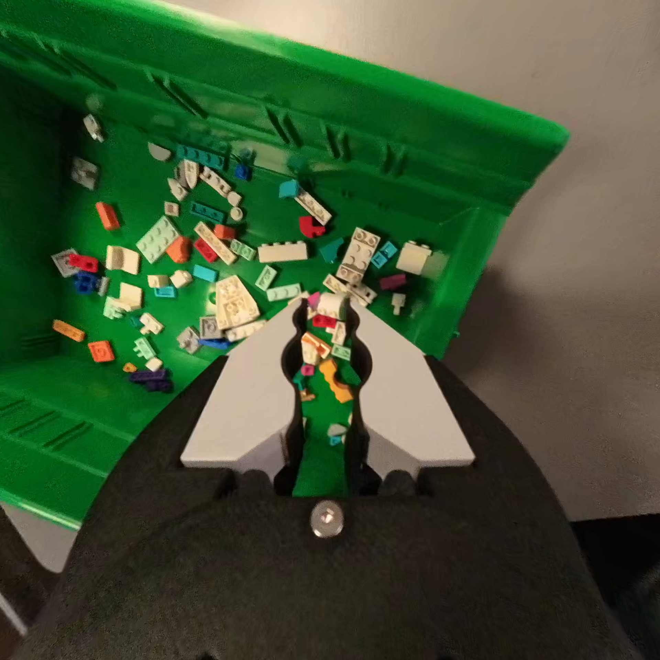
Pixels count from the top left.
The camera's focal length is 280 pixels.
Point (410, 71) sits 156 mm from the camera.
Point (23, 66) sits 137 mm from the camera.
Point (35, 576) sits 1503 mm from the camera.
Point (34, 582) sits 1519 mm from the camera.
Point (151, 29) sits 81 mm from the camera.
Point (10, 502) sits 138 mm from the camera.
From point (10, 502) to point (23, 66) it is 216 mm.
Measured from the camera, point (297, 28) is 158 mm away.
